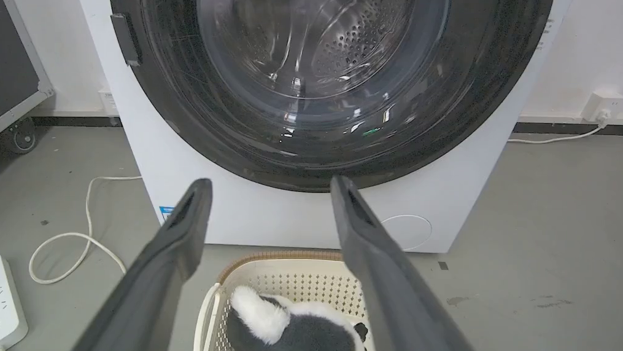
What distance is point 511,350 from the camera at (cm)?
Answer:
54.4 cm
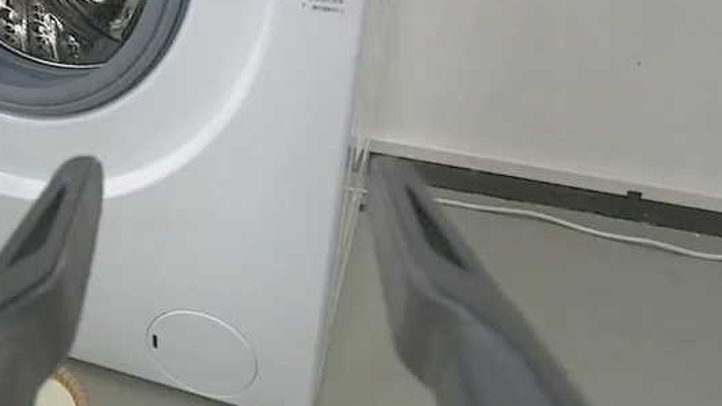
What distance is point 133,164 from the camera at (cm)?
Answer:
55.0 cm
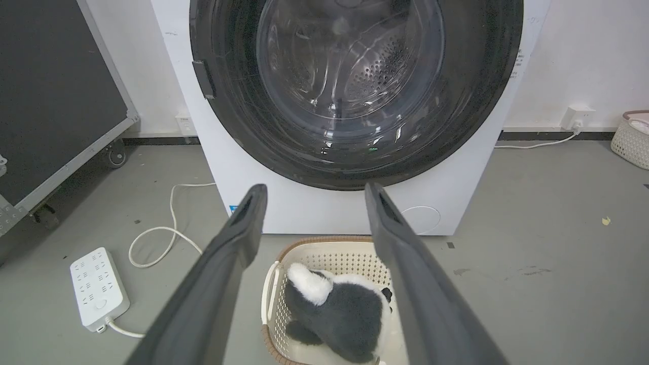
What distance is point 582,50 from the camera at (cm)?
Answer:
82.5 cm
